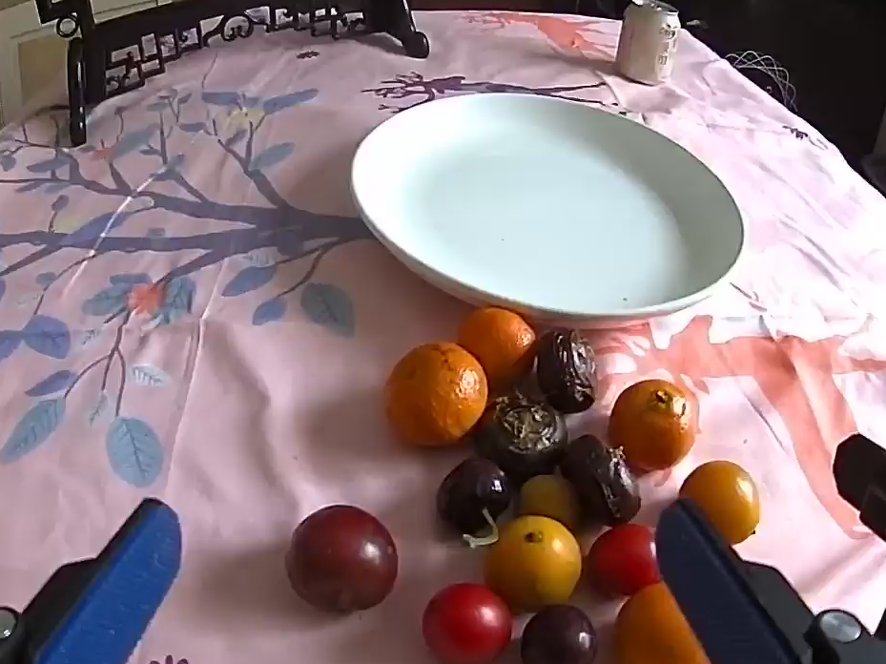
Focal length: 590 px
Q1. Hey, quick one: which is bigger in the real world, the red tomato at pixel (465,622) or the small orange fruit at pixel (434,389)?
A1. the small orange fruit

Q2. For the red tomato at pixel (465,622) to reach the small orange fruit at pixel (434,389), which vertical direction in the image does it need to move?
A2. up

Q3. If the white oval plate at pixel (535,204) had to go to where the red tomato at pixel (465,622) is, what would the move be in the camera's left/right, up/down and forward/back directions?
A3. left: 6.3 cm, down: 18.1 cm, back: 20.3 cm

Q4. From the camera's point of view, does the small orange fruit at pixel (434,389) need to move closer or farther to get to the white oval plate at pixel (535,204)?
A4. farther

